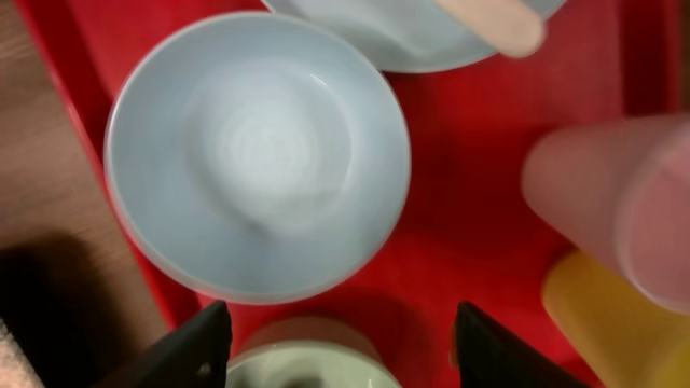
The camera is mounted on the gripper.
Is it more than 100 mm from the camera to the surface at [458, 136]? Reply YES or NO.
YES.
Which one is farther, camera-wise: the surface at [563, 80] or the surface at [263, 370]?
surface at [263, 370]
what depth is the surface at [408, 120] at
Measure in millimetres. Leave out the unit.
187
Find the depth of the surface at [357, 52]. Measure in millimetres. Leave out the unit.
135
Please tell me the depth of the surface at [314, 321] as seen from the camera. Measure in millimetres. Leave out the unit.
207
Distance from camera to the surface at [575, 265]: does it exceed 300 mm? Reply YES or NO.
NO.
